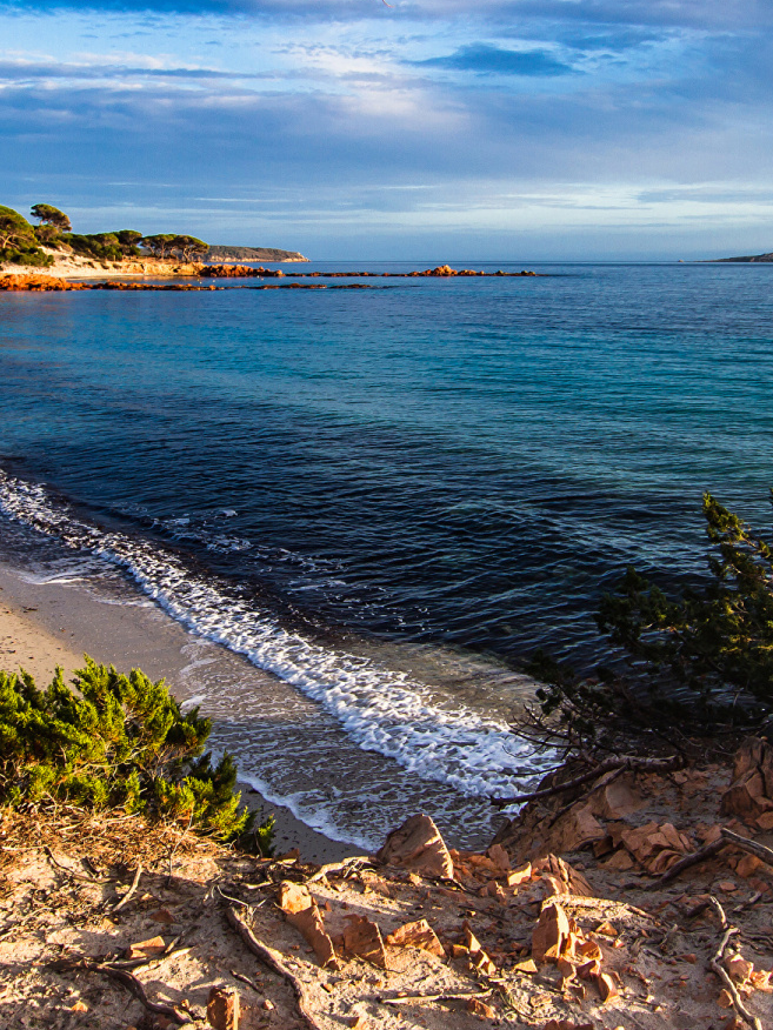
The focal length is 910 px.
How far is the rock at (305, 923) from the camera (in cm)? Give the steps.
Edges: (283, 882), (334, 964)
Real span ≈ 45.3 cm
Apparent span = √((334 − 283)² + (964 − 882)²) = 97 px
Distance from the camera = focal length × real span / apparent span = 910 × 45.3 / 97 = 425.0 cm
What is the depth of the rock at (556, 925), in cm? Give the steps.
Edges: (560, 896), (540, 962)
Real span ≈ 31.2 cm
Apparent span = √((560 − 540)² + (962 − 896)²) = 69 px
Distance from the camera = focal length × real span / apparent span = 910 × 31.2 / 69 = 411.5 cm
